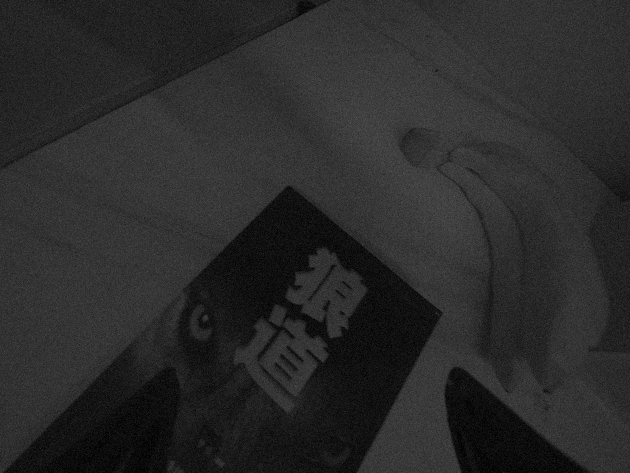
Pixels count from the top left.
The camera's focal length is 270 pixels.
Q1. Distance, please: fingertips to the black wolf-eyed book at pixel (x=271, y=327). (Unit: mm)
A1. 84

